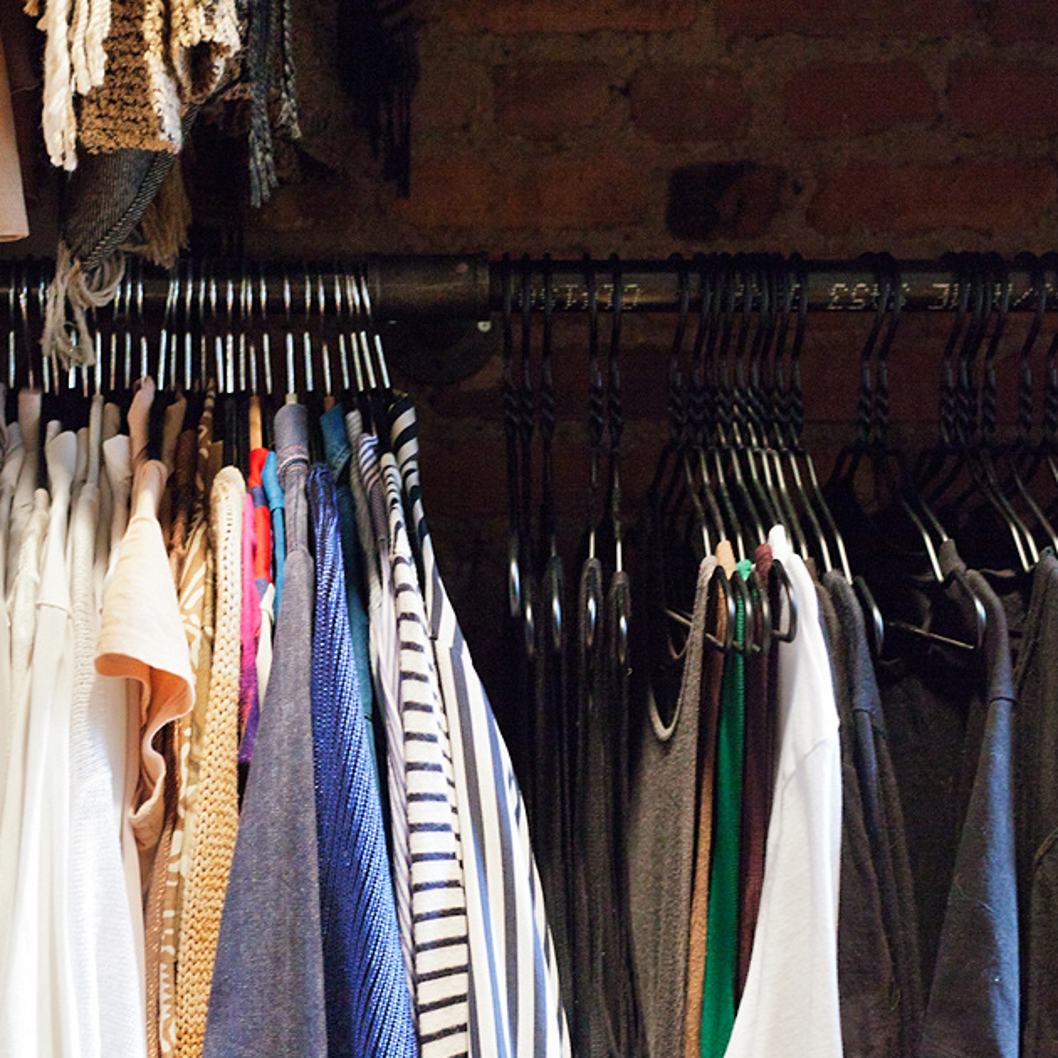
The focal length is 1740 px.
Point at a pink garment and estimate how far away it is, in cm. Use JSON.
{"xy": [249, 642], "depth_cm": 143.0}
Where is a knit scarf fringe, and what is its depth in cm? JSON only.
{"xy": [78, 306], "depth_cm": 149.9}
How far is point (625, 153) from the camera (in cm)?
194.4
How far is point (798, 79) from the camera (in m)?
1.938
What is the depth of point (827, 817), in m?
1.356
